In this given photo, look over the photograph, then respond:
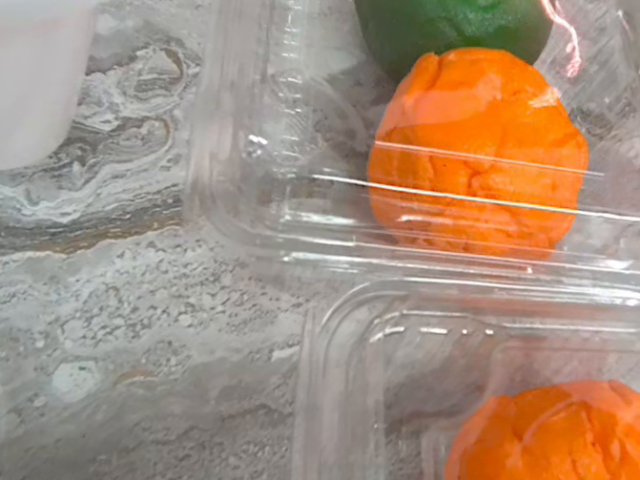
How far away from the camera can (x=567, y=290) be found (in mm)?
218

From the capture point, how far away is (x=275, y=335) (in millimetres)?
199

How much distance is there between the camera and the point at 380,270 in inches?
8.36

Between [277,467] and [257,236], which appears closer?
[277,467]

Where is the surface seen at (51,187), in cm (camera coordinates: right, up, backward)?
(-7.5, 1.5, -21.0)

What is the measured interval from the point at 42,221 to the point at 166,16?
0.083m

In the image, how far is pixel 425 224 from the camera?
0.196 metres

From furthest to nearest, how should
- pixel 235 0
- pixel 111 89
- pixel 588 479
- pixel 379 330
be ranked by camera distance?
pixel 235 0
pixel 111 89
pixel 379 330
pixel 588 479

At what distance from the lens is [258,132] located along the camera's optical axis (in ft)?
0.750

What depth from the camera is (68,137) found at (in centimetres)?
21.8

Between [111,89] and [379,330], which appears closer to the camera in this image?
[379,330]

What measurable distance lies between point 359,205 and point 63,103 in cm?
9.0

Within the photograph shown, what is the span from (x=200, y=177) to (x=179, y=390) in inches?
2.51

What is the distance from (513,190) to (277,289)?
0.077 metres

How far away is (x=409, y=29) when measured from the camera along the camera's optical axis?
20.9cm

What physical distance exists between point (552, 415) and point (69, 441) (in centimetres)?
12.1

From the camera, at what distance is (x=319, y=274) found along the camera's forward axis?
8.22 inches

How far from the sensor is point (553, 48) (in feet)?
0.885

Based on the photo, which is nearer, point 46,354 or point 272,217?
point 46,354

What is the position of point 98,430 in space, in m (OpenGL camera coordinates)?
(-0.054, -0.045, -0.183)

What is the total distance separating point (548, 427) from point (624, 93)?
17.4cm

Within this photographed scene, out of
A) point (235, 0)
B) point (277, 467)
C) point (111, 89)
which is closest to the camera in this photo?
point (277, 467)

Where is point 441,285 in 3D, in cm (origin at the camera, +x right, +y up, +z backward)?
(4.1, -1.4, -21.2)
